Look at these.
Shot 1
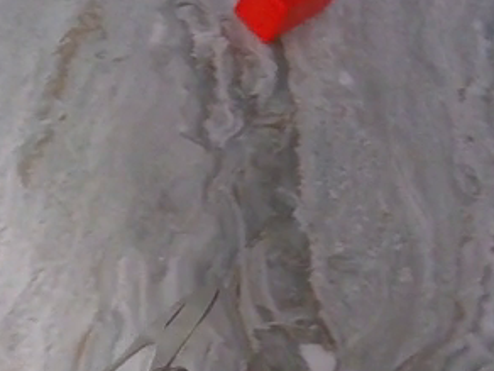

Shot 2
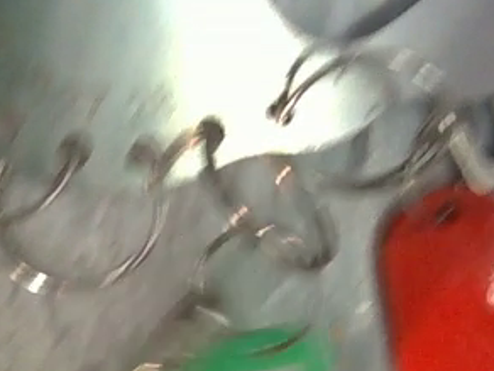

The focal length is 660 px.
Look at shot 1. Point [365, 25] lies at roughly 44.5cm from the camera.
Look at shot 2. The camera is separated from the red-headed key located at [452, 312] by 10.9cm.
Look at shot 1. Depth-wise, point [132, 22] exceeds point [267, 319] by 6.1cm.
